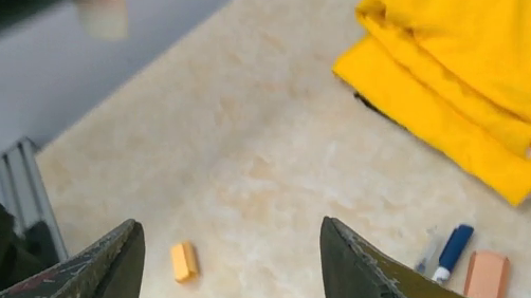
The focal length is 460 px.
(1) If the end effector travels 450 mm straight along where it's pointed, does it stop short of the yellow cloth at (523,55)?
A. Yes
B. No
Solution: B
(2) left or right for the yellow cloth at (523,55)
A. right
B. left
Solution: A
